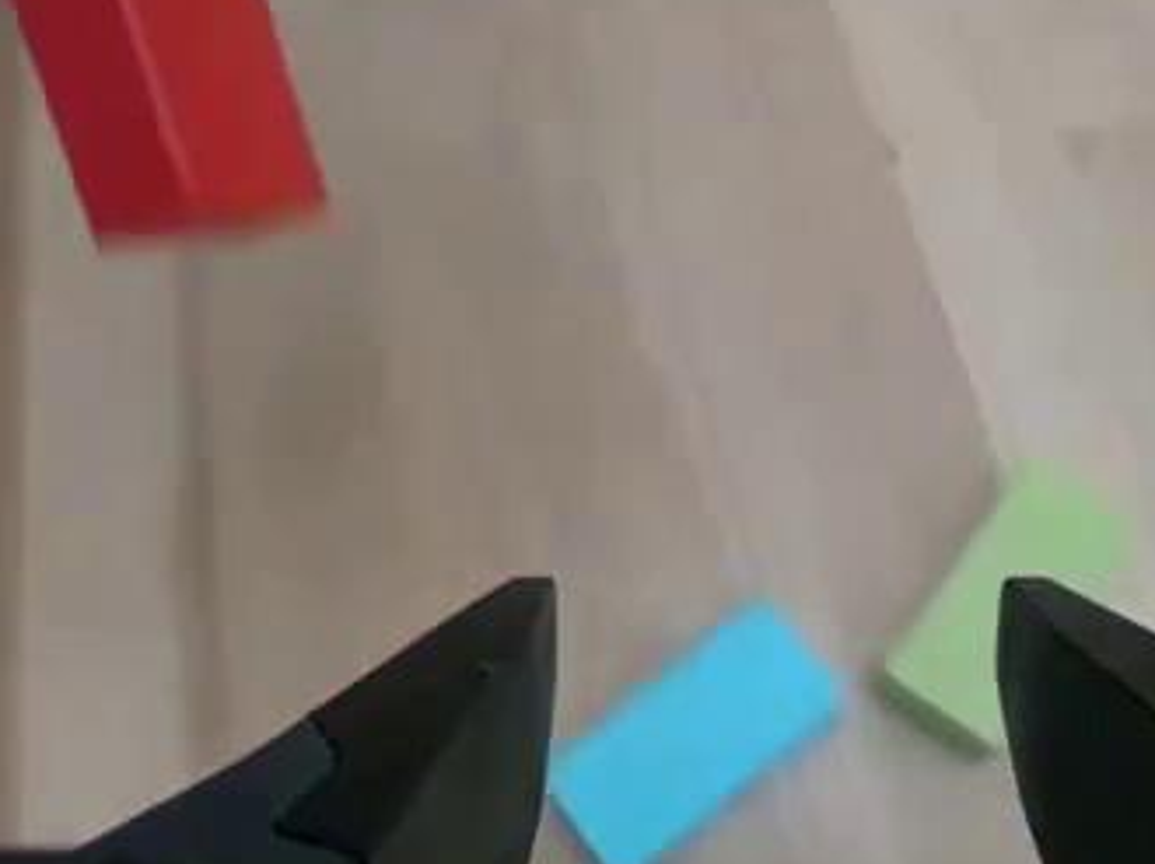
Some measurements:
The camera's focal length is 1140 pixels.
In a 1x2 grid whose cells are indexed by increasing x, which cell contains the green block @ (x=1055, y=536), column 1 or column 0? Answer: column 1
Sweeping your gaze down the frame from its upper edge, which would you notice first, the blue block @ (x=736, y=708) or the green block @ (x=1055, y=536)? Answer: the green block
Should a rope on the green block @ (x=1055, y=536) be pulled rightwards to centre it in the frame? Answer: no
